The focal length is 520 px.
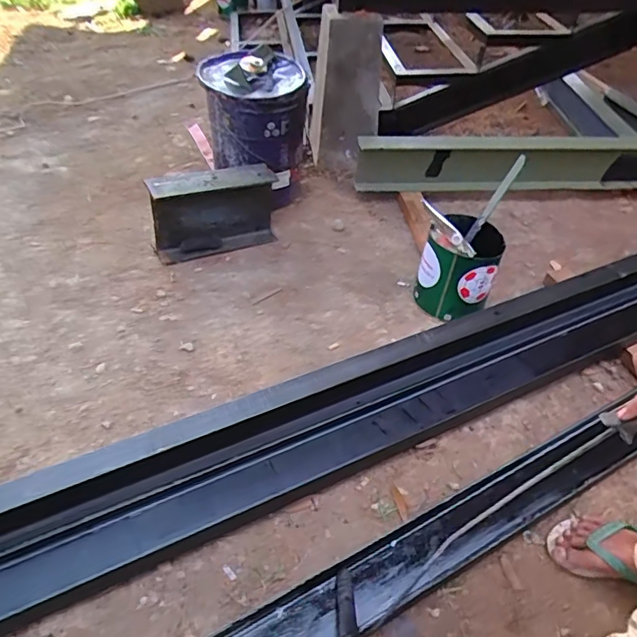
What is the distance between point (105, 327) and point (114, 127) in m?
1.19

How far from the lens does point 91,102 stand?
2.23 meters

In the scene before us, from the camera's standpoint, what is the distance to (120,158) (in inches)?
71.70

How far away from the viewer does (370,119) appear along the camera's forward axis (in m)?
1.74

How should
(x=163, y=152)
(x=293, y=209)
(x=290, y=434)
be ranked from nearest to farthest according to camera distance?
(x=290, y=434) → (x=293, y=209) → (x=163, y=152)

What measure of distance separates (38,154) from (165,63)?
1034 mm

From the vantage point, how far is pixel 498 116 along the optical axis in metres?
2.28

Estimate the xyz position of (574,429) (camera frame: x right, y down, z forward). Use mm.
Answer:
(485, 210, 986)

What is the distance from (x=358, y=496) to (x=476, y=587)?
0.24 meters

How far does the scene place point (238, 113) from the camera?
1398 mm

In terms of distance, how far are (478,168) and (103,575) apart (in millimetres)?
1512

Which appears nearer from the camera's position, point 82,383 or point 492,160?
point 82,383

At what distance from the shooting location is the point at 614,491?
3.239ft

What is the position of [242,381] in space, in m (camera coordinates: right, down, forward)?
(-0.167, 0.138, 1.134)

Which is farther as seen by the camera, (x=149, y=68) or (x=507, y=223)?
(x=149, y=68)

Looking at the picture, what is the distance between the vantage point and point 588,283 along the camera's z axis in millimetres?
1242

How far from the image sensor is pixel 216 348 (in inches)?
47.04

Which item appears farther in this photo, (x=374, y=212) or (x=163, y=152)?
(x=163, y=152)

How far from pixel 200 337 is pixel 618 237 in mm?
1368

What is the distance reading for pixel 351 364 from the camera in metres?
1.01

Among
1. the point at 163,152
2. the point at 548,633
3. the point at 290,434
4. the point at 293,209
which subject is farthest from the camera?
the point at 163,152

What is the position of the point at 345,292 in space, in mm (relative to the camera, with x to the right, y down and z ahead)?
(71, -69, 1372)

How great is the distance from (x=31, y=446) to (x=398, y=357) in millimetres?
731
